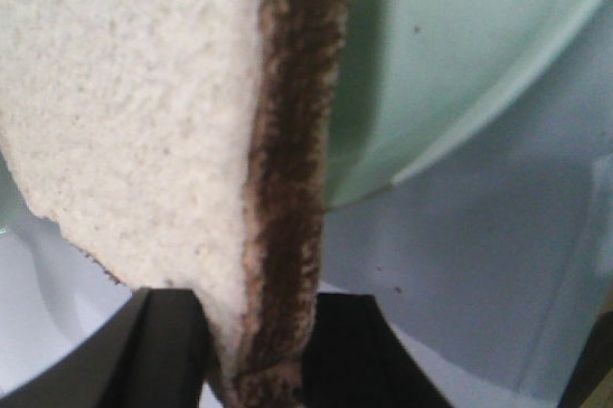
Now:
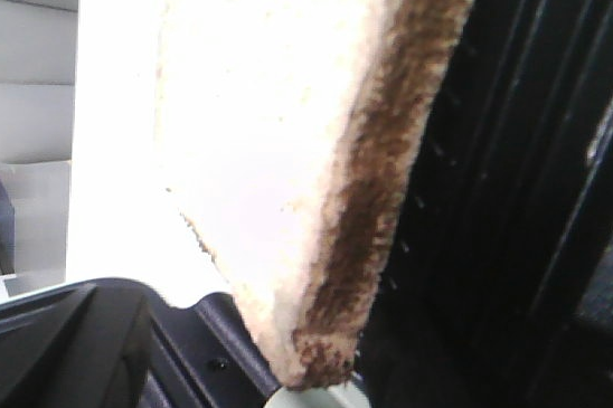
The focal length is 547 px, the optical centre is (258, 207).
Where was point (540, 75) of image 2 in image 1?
out of view
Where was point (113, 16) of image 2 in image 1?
out of view
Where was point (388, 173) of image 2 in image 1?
moved
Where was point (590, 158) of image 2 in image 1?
out of view
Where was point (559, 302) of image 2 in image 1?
out of view
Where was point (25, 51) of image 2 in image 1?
out of view
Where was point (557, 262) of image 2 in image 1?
out of view
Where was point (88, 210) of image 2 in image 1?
out of view
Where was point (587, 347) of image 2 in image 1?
out of view
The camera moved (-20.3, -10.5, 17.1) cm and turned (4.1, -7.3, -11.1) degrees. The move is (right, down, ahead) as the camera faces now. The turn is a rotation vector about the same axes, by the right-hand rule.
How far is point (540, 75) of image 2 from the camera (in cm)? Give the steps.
In image 1: out of view, so can't triangulate
Depth by eye ~ 10.7 cm
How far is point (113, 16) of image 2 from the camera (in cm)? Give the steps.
In image 1: out of view, so can't triangulate
Depth by eye ~ 45.0 cm
